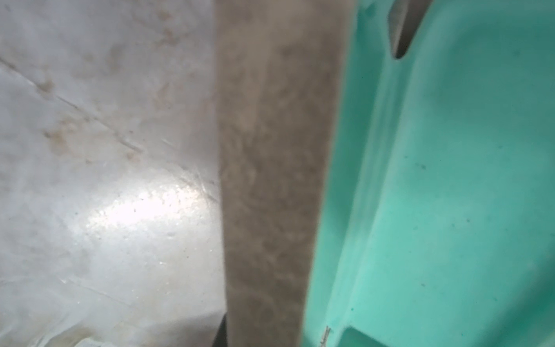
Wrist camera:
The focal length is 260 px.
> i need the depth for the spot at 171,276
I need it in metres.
0.118 m.
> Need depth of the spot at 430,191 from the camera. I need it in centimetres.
10.8 cm.
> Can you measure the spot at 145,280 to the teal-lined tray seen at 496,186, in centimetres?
14.7 cm.
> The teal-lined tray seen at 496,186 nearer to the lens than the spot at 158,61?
No.
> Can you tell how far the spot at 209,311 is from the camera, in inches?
5.3 in.
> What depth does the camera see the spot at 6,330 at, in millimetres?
116 mm.
